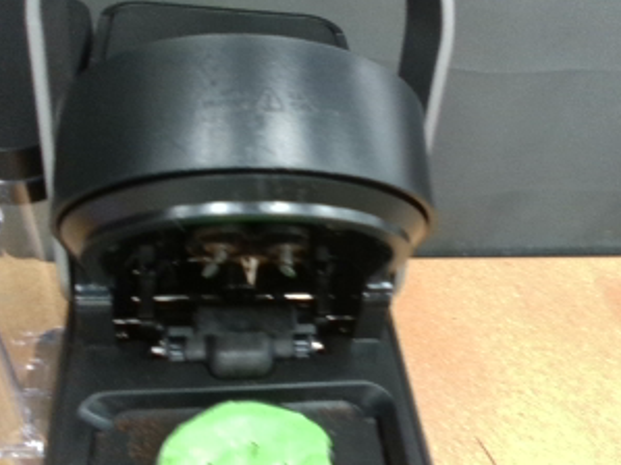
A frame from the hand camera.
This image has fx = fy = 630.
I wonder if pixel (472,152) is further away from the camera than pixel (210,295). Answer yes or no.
Yes
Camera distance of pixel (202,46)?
Around 5.6 inches
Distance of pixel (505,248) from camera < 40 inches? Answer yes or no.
Yes
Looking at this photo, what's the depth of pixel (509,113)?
Around 22.8 inches
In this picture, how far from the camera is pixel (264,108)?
Around 5.5 inches
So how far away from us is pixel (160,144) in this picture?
Around 5.5 inches
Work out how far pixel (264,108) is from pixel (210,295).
Around 4.4 inches
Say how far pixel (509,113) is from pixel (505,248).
Around 6.9 inches
